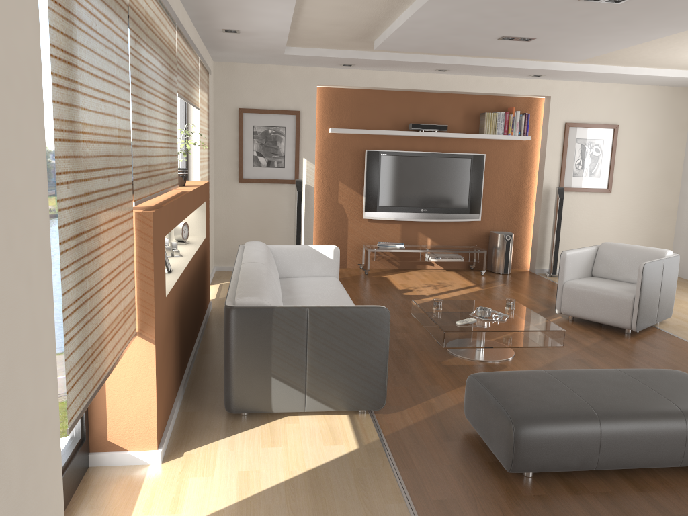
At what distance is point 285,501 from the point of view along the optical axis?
2569 millimetres

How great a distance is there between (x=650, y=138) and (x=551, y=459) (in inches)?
257

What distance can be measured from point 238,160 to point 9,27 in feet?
19.4

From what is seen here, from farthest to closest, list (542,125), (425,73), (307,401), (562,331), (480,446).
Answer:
(542,125), (425,73), (562,331), (307,401), (480,446)

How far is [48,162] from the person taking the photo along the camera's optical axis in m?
2.33

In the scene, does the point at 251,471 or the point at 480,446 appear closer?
the point at 251,471

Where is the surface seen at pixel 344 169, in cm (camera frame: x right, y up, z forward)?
(0, 114, 768)

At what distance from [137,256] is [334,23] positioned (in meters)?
3.27

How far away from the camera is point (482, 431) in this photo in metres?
3.06

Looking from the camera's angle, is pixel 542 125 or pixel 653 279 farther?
pixel 542 125

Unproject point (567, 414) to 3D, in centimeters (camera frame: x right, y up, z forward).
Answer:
(104, -73, 276)

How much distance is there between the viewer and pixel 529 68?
22.0 feet

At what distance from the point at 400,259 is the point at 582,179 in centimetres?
264

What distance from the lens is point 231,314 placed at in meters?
3.20

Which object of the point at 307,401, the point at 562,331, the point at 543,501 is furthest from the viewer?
the point at 562,331

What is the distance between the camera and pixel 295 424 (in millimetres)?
3297

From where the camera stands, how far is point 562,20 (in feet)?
14.4

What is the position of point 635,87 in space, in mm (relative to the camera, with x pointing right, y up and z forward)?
(3795, 2214, 7746)

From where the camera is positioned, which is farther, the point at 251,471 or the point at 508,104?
the point at 508,104

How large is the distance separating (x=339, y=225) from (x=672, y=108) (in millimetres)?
4662

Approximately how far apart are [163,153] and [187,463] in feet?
5.61

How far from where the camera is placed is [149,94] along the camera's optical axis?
2.98 m

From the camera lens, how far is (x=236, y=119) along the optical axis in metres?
7.15
